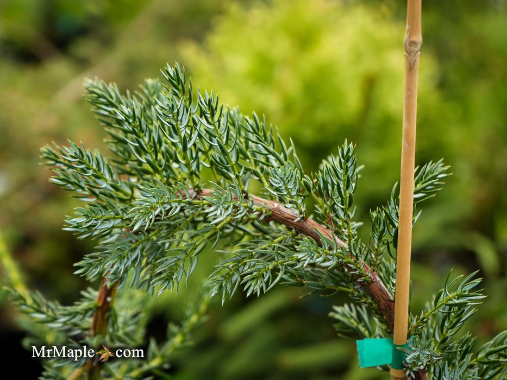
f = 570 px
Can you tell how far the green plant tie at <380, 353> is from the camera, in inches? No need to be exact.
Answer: 11
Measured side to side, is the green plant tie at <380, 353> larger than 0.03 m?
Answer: No
